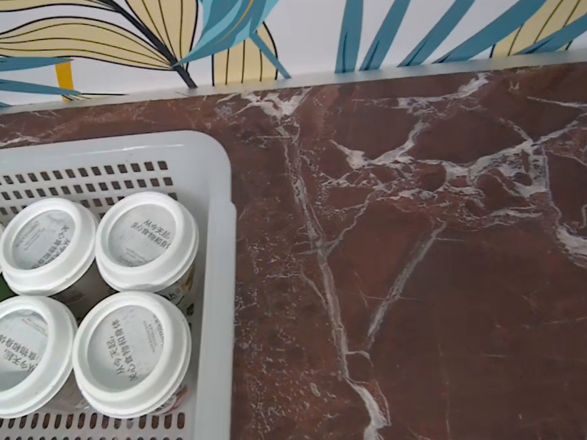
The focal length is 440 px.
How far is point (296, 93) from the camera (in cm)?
46.4
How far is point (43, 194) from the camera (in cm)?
35.0
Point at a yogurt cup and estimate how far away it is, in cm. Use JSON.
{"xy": [50, 236], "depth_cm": 32.6}
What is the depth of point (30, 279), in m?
0.297
